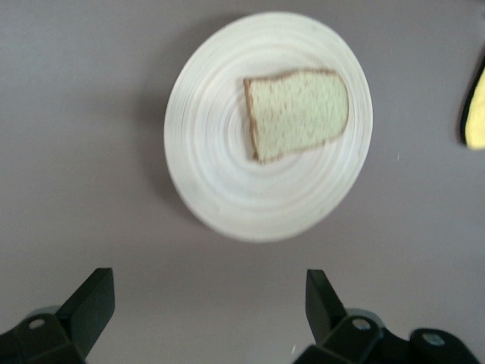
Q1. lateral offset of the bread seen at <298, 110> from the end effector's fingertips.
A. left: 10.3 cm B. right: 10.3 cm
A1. B

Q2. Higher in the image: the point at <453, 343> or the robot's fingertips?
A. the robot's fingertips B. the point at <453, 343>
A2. A

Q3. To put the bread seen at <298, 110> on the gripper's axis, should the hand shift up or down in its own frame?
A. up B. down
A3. A

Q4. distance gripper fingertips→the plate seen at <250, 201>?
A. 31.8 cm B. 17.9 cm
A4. A

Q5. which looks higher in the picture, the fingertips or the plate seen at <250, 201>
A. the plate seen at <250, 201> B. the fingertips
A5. A

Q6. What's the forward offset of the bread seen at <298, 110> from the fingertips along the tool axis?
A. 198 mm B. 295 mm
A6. B

